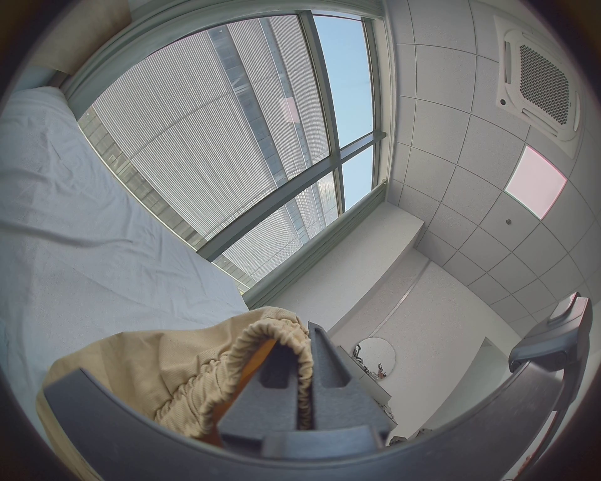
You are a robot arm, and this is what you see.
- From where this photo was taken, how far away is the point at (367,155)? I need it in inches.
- I'd say 78.4 inches.
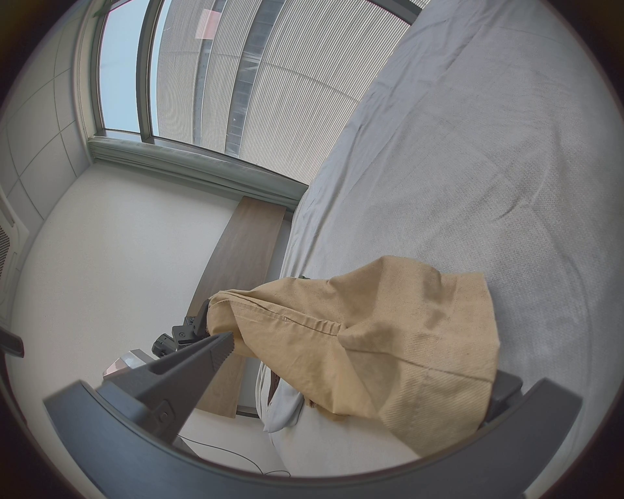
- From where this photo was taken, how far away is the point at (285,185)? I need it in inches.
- I'd say 49.5 inches.
